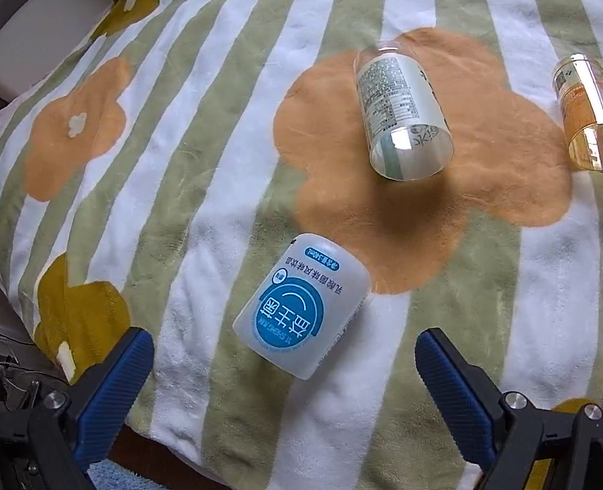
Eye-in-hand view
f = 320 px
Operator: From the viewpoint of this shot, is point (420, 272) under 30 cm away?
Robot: Yes.
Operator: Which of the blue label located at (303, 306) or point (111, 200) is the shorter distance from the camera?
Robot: That's the blue label located at (303, 306).
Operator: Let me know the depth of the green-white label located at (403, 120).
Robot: Approximately 18.7 cm.
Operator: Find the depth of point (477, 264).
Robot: About 19.2 cm from the camera.
